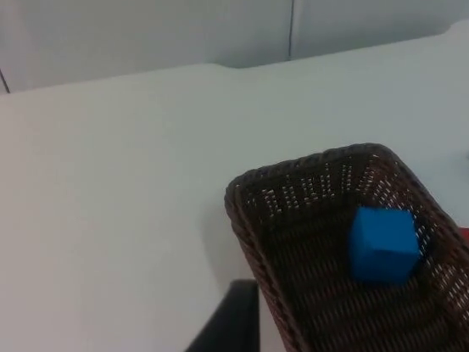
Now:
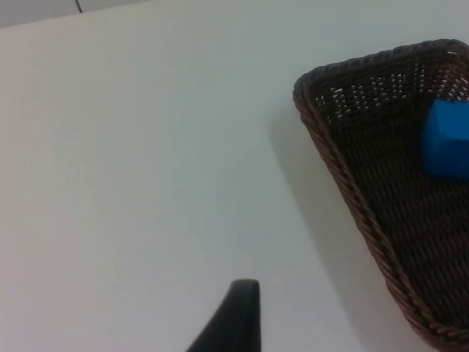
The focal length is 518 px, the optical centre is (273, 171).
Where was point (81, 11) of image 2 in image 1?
[8, 91]
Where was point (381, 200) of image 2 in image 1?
[310, 306]
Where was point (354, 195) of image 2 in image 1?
[282, 313]
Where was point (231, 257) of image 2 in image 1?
out of view
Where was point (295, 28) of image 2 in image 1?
[230, 117]
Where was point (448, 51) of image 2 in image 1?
[372, 154]
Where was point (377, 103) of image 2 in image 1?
[307, 202]
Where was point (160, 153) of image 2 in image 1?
[88, 254]
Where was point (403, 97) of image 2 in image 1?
[332, 195]
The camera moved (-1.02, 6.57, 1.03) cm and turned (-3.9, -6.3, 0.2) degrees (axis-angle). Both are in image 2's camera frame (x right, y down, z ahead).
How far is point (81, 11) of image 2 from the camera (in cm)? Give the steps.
Match in image 1: (8, 91)
Lens distortion: small
Without the rotation = (8, 91) rotated by (3.9, 6.3, -0.2) degrees = (73, 60)
Disparity in y = 60 − 11 = 49 px
Pixels from centre = 60 − 171 = -111 px
Depth = (focal length × move down − pixels from centre × move ahead) / disparity = (518 × 6.57 − (-111) × 1.03) / 49 = (3403.26 − (-114.33)) / 49 = 3517.59 / 49 = 71.8 cm
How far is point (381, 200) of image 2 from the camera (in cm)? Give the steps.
Match in image 1: (310, 306)
Lens distortion: small
Without the rotation = (310, 306) rotated by (3.9, 6.3, -0.2) degrees = (367, 270)
Disparity in y = 270 − 200 = 70 px
Pixels from centre = 270 − 171 = 99 px
Depth = (focal length × move down − pixels from centre × move ahead) / disparity = (518 × 6.57 − 99 × 1.03) / 70 = (3403.26 − 101.97) / 70 = 3301.29 / 70 = 47.2 cm
